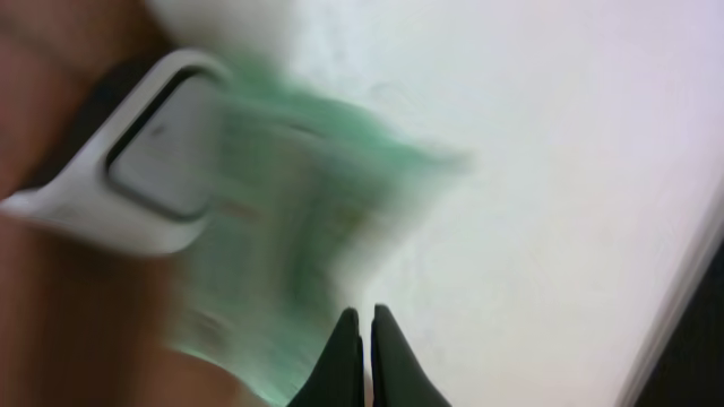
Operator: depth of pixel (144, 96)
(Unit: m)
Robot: 0.189 m
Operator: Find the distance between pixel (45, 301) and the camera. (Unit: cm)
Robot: 22.8 cm
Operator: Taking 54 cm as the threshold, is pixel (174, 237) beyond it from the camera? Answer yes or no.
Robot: no
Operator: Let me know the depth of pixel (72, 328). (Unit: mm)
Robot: 243 mm
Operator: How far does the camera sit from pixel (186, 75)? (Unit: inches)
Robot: 8.0 in
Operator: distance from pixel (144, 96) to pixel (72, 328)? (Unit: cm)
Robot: 16.9 cm
